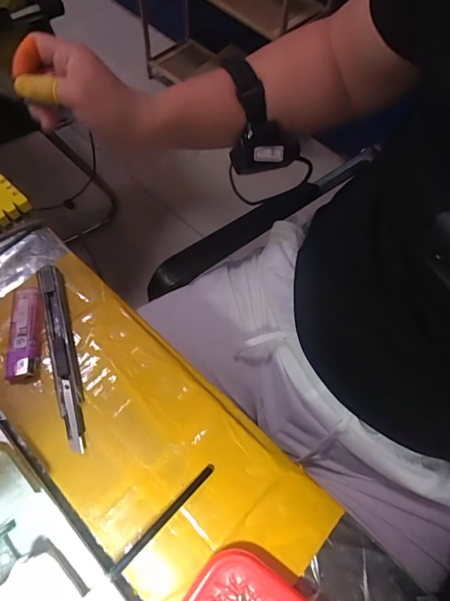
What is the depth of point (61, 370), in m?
0.318
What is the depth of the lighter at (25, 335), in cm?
33.0
